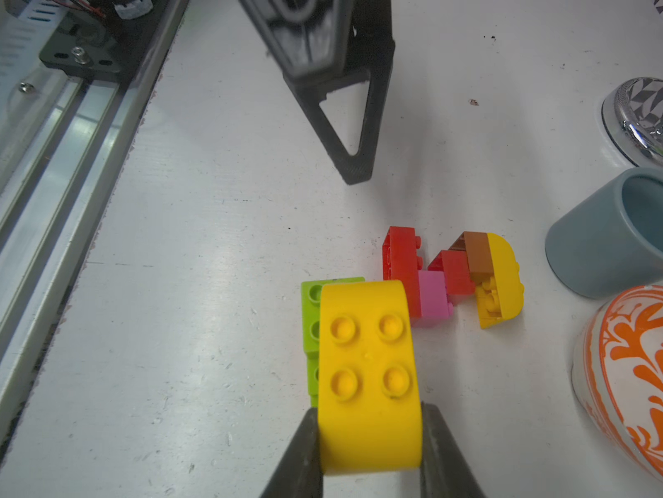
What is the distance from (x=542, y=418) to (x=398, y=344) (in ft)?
0.613

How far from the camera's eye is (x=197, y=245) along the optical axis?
221mm

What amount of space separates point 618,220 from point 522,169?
0.401 feet

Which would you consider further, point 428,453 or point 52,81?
point 52,81

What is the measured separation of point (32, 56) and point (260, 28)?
33.0 centimetres

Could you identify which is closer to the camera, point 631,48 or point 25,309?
point 25,309

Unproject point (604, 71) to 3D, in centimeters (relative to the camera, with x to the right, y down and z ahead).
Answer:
(38.9, -23.7, 37.7)

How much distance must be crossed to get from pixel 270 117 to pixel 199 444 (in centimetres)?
25.6

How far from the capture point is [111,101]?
268 millimetres

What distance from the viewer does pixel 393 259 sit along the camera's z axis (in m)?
0.199

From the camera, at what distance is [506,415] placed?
189 mm

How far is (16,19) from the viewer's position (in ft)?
0.962

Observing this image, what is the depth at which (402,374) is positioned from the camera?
85mm

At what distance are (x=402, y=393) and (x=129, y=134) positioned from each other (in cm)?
29.8

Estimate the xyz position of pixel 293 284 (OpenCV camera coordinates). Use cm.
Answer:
(-2.8, 2.6, 21.5)

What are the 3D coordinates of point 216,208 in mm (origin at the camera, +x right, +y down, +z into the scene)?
(-93, -30, 235)

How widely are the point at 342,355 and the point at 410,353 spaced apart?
0.074ft

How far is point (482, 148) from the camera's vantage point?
29.1 centimetres

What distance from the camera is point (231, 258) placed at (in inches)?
8.62

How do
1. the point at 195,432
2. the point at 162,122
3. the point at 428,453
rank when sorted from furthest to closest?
the point at 162,122
the point at 195,432
the point at 428,453

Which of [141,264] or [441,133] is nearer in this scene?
[141,264]

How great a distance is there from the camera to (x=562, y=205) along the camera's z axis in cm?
27.1

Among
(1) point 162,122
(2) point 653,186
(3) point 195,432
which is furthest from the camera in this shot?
(1) point 162,122
